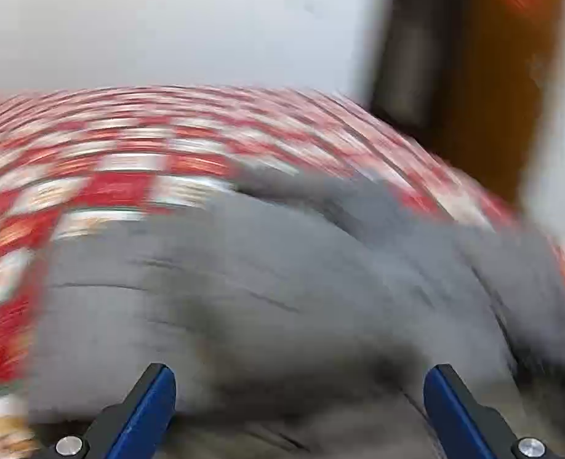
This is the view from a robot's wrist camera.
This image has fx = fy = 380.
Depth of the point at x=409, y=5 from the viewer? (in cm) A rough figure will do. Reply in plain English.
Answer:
Relative to the camera, the point at x=409, y=5 sits at a depth of 250 centimeters.
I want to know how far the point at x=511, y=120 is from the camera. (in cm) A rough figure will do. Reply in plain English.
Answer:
The z-distance from the camera to the point at x=511, y=120 is 202 centimeters.
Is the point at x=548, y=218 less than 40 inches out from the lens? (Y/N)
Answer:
N
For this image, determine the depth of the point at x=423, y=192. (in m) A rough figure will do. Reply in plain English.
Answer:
Seen from the camera, the point at x=423, y=192 lies at a depth of 0.58 meters.
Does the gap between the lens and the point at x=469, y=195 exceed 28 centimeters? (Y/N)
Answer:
Y
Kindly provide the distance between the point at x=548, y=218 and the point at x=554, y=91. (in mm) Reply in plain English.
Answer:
The distance of the point at x=548, y=218 from the point at x=554, y=91 is about 770 millimeters.
